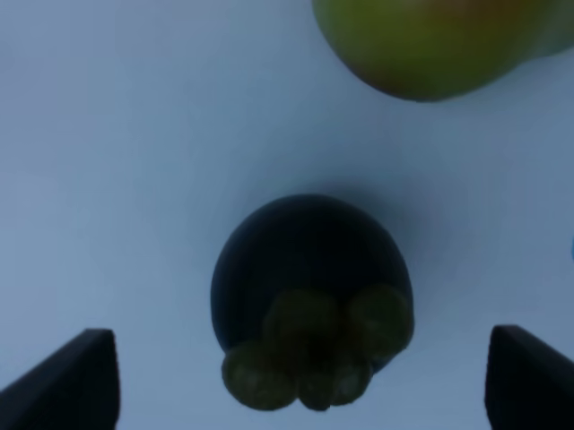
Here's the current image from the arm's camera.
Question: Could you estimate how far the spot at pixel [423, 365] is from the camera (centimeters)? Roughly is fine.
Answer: 20 centimeters

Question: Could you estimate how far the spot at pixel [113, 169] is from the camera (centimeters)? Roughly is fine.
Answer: 20 centimeters

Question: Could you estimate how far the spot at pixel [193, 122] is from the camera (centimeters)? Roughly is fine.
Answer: 20 centimeters

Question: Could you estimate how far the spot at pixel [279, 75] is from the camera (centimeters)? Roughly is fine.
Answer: 19 centimeters

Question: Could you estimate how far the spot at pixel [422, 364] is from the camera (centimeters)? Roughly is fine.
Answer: 20 centimeters

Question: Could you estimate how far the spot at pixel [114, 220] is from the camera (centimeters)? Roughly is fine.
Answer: 20 centimeters

